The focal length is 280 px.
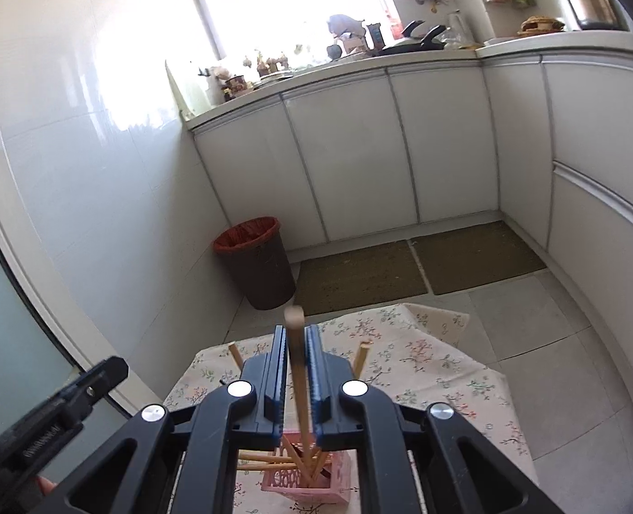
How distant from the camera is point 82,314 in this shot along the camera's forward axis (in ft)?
1.130

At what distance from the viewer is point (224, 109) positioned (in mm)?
916

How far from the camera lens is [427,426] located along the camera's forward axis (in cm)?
6.2

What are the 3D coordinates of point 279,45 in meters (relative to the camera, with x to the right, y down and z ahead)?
(-0.182, -1.222, 1.259)

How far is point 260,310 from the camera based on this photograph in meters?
1.085

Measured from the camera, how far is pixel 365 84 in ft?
2.810

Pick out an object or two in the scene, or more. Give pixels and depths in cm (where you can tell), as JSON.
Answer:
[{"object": "wooden chopstick", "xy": [296, 352]}, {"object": "holder", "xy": [314, 479], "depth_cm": 24.3}]

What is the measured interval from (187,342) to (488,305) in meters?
0.954

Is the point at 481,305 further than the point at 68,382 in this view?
Yes

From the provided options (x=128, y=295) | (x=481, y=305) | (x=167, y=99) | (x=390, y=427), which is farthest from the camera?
(x=167, y=99)

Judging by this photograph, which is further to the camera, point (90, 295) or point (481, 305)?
point (481, 305)

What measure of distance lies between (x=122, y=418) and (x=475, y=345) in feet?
2.834

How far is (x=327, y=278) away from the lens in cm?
113.5

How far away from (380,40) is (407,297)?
1305mm

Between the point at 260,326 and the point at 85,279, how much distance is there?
2.136ft

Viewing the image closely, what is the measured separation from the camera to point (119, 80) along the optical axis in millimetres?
585

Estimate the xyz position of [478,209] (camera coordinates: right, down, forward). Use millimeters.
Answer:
(714, -214, 1073)

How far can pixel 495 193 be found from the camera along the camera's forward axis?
102.1 cm
